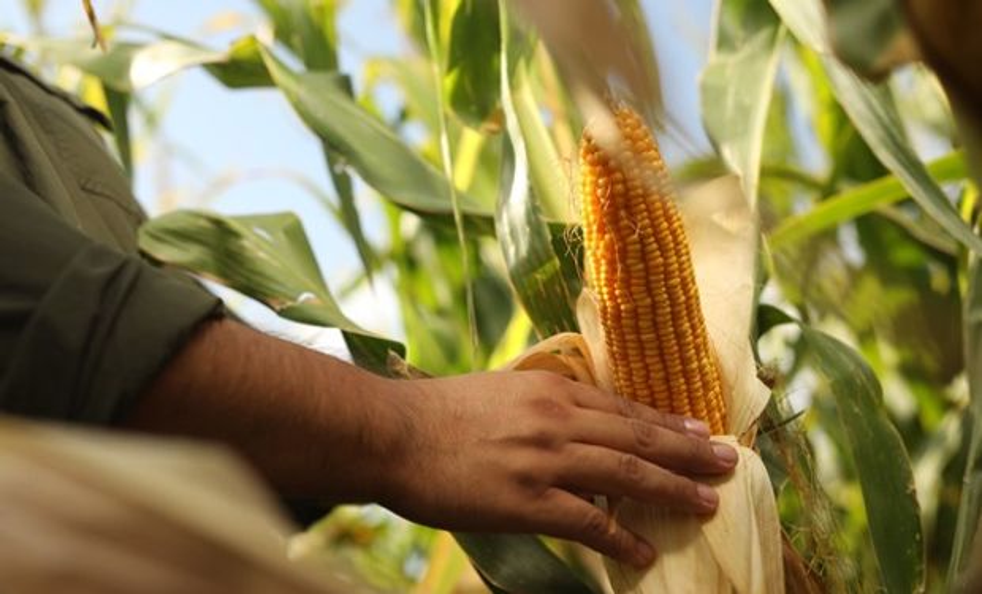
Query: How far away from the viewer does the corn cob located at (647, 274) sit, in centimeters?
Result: approximately 110 cm
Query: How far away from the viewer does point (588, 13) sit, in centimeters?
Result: approximately 73 cm
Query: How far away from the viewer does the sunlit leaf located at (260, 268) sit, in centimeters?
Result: approximately 138 cm
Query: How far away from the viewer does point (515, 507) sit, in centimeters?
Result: approximately 110 cm
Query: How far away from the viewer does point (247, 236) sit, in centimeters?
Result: approximately 140 cm
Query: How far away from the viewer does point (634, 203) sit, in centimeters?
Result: approximately 109 cm
